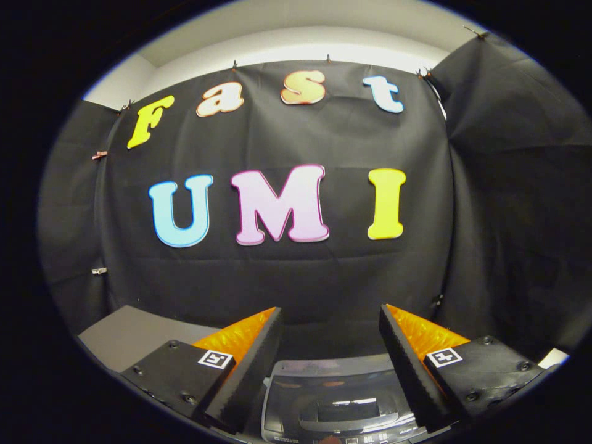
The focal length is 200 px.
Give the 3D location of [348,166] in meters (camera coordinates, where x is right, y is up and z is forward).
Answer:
(0.206, 0.262, 0.771)

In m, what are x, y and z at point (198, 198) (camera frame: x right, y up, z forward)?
(-0.415, 0.113, 0.776)

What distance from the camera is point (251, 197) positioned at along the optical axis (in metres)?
0.779

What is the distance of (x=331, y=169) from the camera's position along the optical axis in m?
0.774

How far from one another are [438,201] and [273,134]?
796 mm

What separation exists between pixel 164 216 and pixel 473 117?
4.850 feet

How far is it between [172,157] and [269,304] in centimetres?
86.0

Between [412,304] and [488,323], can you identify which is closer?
[488,323]

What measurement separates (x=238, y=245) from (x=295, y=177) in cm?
37.6

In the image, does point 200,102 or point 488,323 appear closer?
point 488,323

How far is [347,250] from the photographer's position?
772 mm

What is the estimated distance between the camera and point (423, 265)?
2.458 ft

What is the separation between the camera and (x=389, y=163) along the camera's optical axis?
77.0cm

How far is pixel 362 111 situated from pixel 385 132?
161 millimetres

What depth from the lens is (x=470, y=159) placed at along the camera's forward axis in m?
0.608

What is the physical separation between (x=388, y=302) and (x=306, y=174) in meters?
0.715

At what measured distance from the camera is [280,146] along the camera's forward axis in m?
0.774

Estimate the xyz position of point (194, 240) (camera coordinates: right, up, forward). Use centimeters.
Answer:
(-43.7, -8.5, 78.4)

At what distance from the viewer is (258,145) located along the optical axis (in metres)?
0.774

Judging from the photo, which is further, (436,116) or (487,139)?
(436,116)

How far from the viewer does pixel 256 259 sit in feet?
2.567
